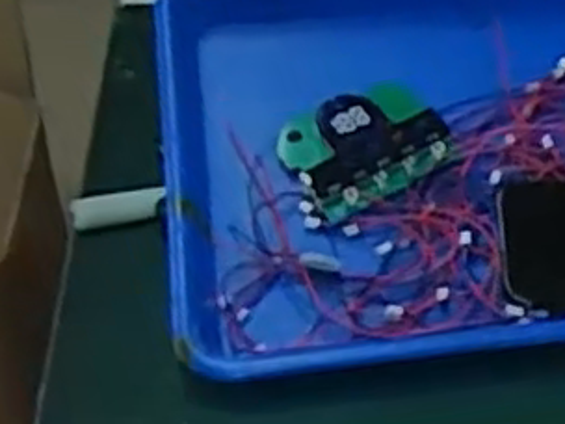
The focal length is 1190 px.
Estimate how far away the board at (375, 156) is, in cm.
62.7
